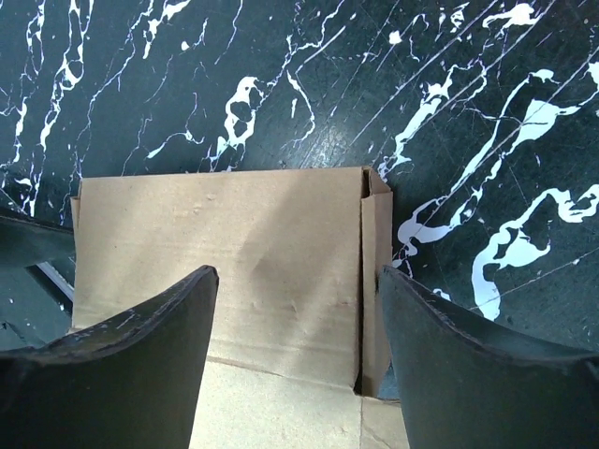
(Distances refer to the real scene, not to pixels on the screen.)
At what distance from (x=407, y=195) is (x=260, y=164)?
0.294ft

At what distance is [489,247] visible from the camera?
180mm

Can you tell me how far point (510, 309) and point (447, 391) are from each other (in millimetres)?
122

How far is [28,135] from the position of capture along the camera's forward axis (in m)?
0.308

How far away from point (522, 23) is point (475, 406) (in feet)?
0.571

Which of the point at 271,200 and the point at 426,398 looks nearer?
the point at 426,398

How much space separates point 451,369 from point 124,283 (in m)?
0.177

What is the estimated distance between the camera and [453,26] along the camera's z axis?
176 mm

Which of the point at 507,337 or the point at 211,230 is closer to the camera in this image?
the point at 507,337

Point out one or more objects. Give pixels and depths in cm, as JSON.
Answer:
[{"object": "cardboard", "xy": [234, 253], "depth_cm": 17.1}]

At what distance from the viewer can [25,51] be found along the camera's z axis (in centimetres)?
29.9

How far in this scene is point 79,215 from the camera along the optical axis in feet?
0.704

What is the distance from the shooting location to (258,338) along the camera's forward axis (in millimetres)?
165

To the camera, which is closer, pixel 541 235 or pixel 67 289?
pixel 541 235

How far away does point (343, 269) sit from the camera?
151 mm

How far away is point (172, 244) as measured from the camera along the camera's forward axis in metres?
0.186

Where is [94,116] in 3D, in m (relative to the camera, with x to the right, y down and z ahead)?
(-0.159, -0.085, 0.276)

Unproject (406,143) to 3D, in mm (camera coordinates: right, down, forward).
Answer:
(54, -44, 190)
